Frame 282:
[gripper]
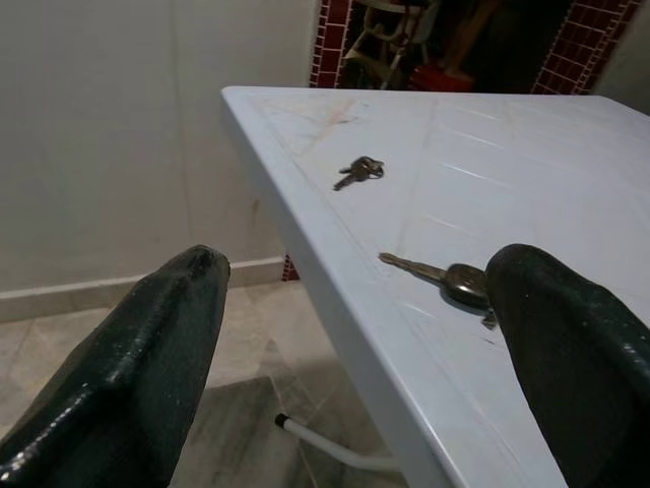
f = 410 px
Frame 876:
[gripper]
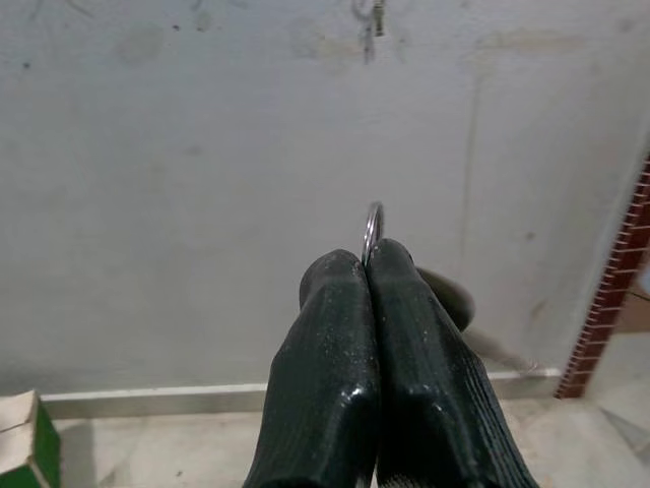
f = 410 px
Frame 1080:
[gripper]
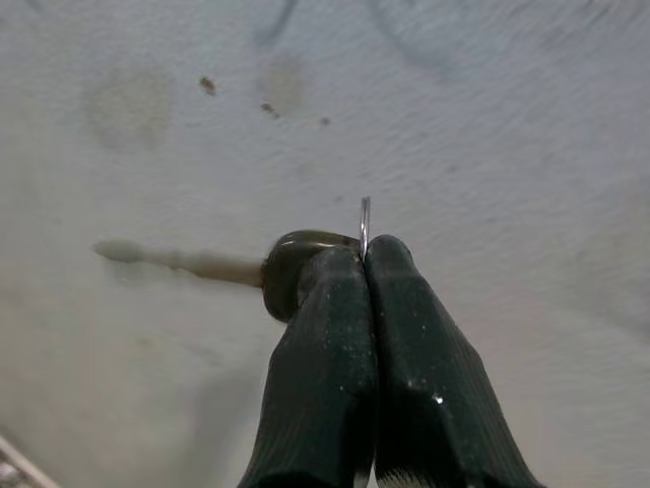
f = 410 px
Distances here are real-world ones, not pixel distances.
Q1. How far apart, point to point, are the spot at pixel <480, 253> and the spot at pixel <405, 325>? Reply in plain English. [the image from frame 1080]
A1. Close to 4.1 in.

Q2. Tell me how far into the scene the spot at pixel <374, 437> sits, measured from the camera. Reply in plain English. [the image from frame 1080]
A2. Somewhere near 2.4 in.

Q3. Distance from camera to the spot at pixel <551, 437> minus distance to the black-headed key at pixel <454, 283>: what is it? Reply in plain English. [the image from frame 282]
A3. Something like -7.1 in.

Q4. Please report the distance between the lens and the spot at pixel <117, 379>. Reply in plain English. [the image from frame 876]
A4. About 38.1 in.

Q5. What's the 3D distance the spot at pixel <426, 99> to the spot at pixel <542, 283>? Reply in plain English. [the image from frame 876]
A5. I get 18.6 in.

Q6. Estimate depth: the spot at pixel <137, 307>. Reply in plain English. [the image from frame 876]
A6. Approximately 33.9 in.

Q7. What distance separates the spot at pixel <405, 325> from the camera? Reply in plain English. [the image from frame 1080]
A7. Looks like 2.6 in.

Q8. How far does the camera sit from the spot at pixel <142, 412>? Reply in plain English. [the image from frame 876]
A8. I'd say 39.9 in.

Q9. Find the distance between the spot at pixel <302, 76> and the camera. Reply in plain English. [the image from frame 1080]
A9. 6.4 in.

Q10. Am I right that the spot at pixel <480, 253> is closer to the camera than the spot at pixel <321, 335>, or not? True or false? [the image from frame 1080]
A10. false

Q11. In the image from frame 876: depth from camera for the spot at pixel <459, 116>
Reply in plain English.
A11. The spot at pixel <459, 116> sits about 26.4 in away.

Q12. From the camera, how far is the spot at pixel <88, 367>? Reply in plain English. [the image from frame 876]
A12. Depth: 37.2 in.

